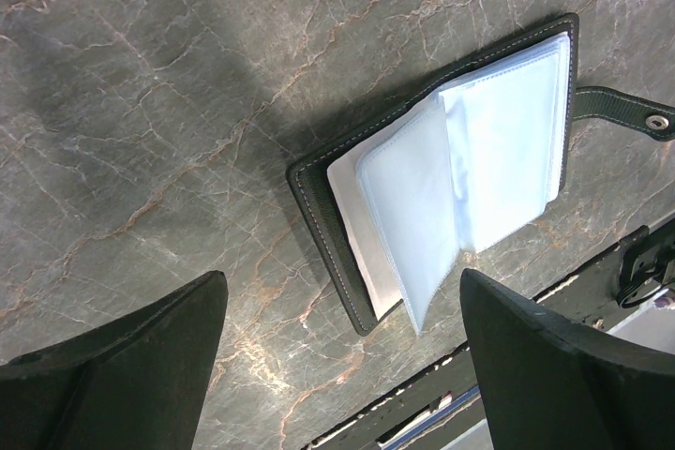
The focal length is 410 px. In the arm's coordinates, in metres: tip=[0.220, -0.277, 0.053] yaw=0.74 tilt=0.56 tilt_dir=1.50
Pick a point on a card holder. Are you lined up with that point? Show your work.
Card holder: at (609, 105)
Where the gripper would land: (320, 248)
Error right in the image ≈ 0.172 m
Error up in the image ≈ 0.040 m
Image right, in the arm's axes = (cos(yaw), sin(yaw)) = (cos(0.74), sin(0.74)) = (0.738, 0.674)
Image up, in the arm's axes = (-sin(yaw), cos(yaw)) = (-0.674, 0.738)
Move = error right × image right + error up × image up = 0.172 × (0.738, 0.674) + 0.040 × (-0.674, 0.738) = (0.100, 0.145) m
Target = tip + move = (0.220, -0.277) + (0.100, 0.145) = (0.320, -0.132) m
Length of the move = √(0.100² + 0.145²) = 0.176 m
Lined up (within 0.02 m)? 0.176 ≥ 0.02, so no
